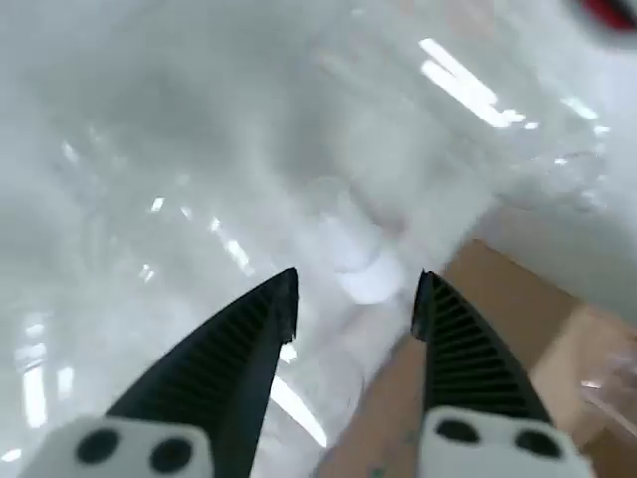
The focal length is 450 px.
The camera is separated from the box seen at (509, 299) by 17.3 centimeters.
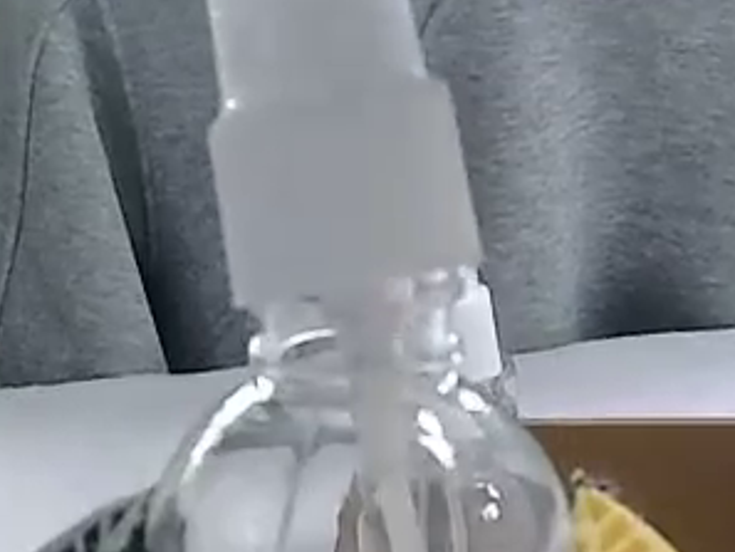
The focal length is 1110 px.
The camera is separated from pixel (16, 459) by 44.0 centimeters.
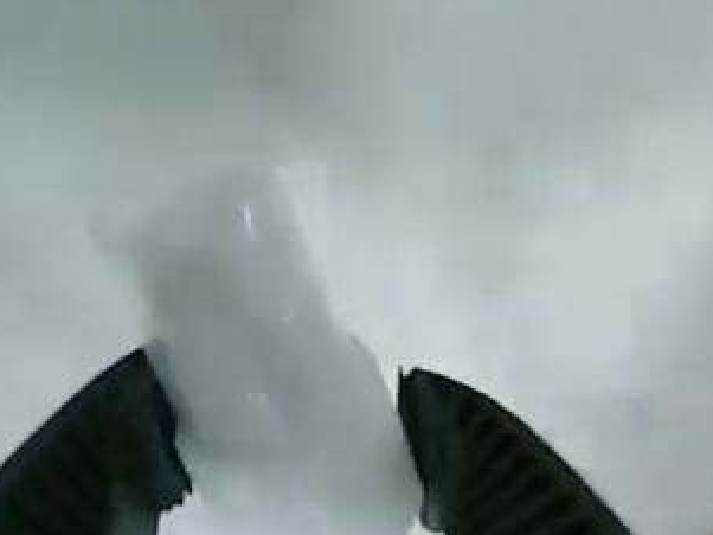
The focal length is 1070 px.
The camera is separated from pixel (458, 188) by 15.1 centimeters.
